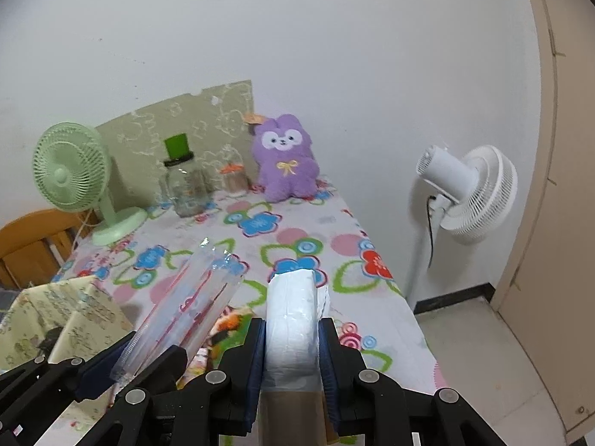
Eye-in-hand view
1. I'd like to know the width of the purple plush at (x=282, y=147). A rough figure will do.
12 centimetres
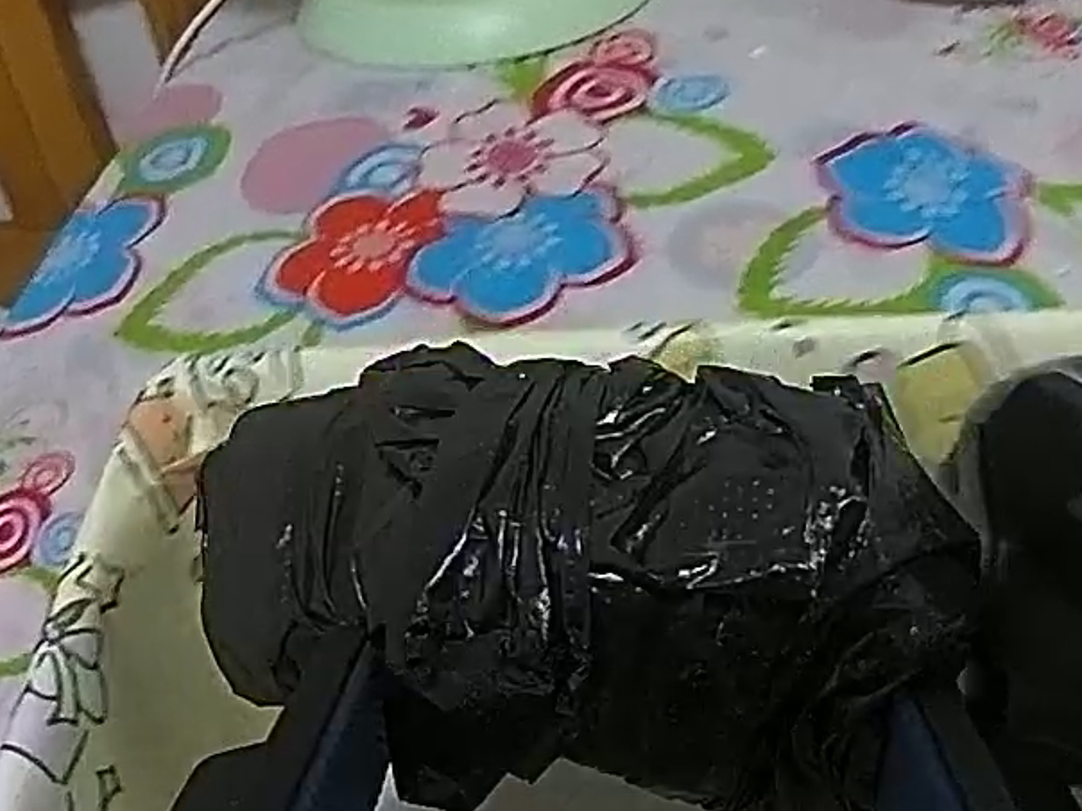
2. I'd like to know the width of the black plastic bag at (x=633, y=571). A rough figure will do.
4 centimetres
